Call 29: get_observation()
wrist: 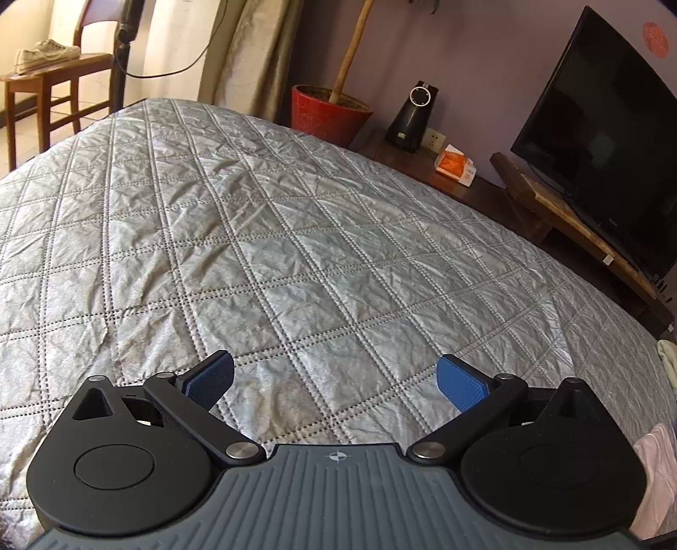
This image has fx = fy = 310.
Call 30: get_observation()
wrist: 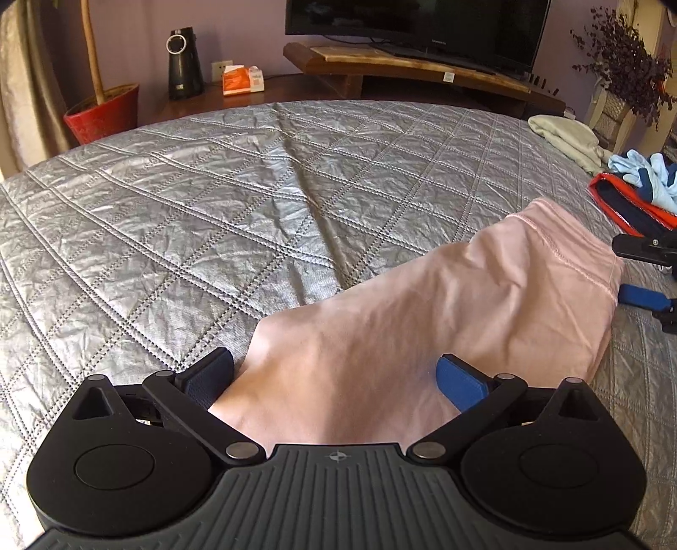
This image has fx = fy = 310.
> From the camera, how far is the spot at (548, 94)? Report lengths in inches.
About 36.6 inches.
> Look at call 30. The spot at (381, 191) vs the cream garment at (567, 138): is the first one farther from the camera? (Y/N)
N
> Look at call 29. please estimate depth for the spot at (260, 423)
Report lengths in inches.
Its depth is about 5.4 inches.
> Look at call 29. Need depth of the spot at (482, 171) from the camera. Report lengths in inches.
That's 43.6 inches.
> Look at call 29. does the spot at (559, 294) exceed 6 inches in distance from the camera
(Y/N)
Y
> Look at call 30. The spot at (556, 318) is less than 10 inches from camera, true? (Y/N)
Y
